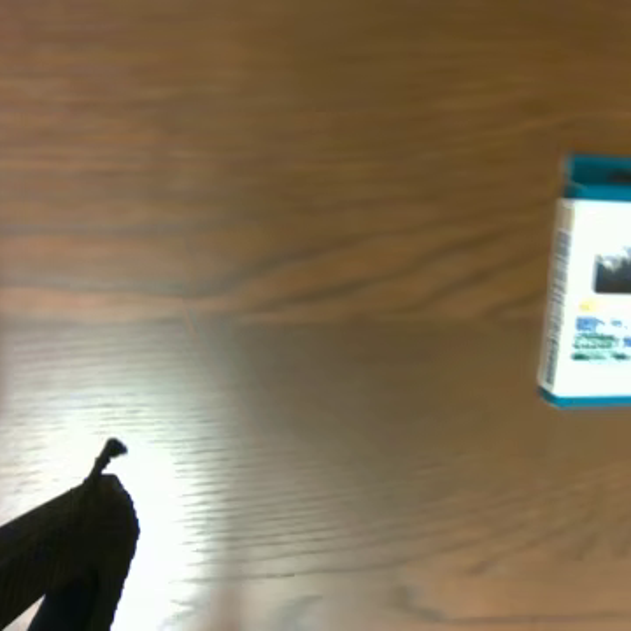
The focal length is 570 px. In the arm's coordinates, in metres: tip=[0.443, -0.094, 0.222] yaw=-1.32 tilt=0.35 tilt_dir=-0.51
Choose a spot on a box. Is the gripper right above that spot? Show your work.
Box: at (626, 207)
Where the gripper would land: (302, 303)
Gap right in the picture ≈ 0.181 m
Gap up in the picture ≈ 0.053 m
Picture right, in the arm's axes = (cos(yaw), sin(yaw)) = (cos(-1.32), sin(-1.32)) = (0.248, -0.969)
Picture up, in the arm's axes = (-sin(yaw), cos(yaw)) = (0.969, 0.248)
Move = gap right × picture right + gap up × picture up = 0.181 × (0.248, -0.969) + 0.053 × (0.969, 0.248) = (0.096, -0.162) m
Goal = tip + move = (0.443, -0.094) + (0.096, -0.162) = (0.539, -0.256) m
Length of the move = √(0.096² + (-0.162)²) = 0.188 m
Lined up (within 0.02 m)? 0.188 ≥ 0.02, so no
